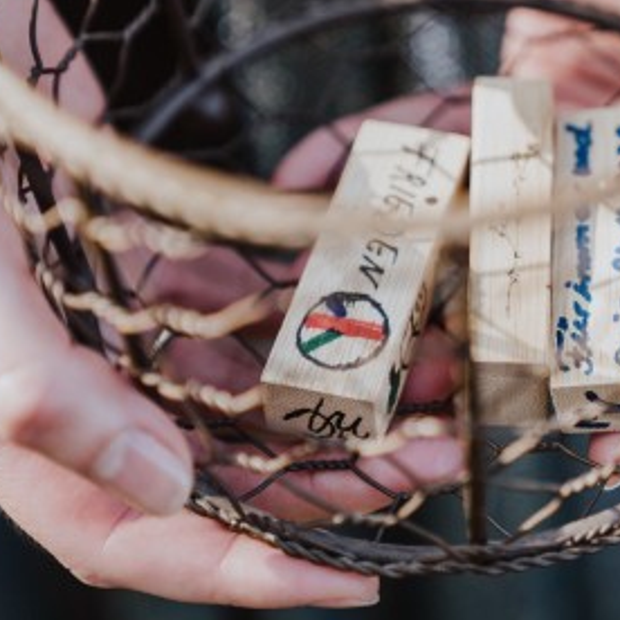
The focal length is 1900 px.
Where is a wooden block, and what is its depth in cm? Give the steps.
Pixel: (513, 250)
Edges: (508, 79), (513, 421)
Apparent span = sqrt((513 - 508)^2 + (421 - 79)^2) = 342 px
Actual span: about 6.2 cm
Depth = focal length * actual span / apparent span = 1900 * 6.2 / 342 = 34.4 cm
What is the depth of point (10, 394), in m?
0.30
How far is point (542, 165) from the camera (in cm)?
36.1
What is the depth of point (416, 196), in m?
0.36
